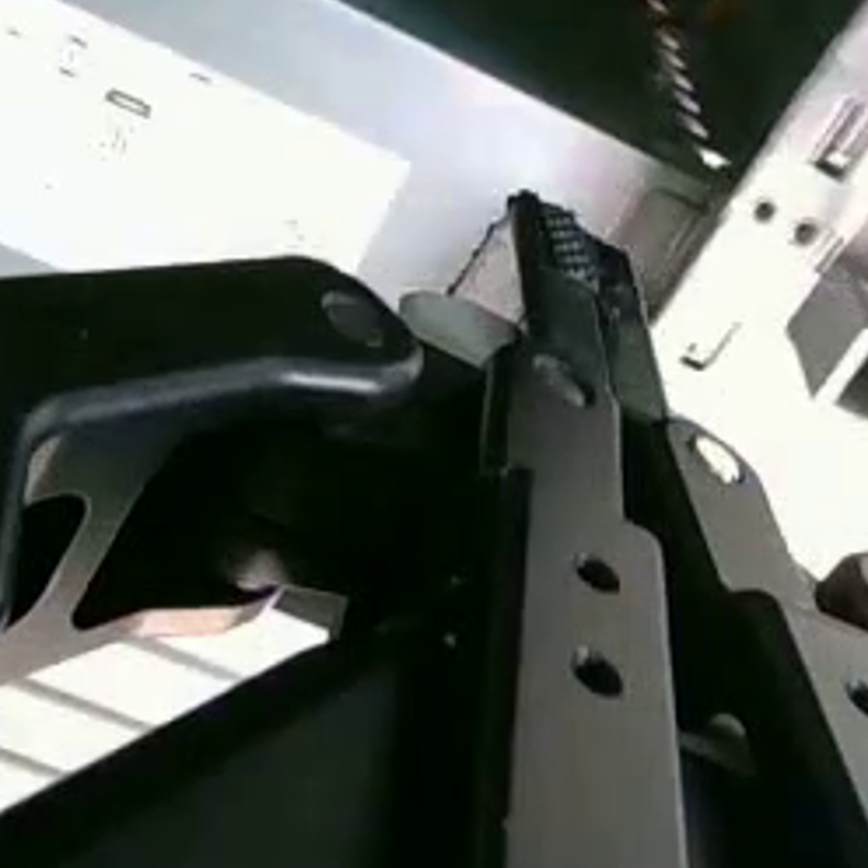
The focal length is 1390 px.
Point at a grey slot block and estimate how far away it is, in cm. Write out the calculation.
Position in the image: (838, 330)
Edge pixels: (806, 376), (864, 289)
Apparent span = sqrt((864 - 806)^2 + (376 - 289)^2) = 105 px
Actual span ≈ 2.8 cm
Distance = focal length * actual span / apparent span = 1390 * 2.8 / 105 = 37.1 cm
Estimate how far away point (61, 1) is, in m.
0.21
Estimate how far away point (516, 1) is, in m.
0.25
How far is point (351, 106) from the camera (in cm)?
21.3
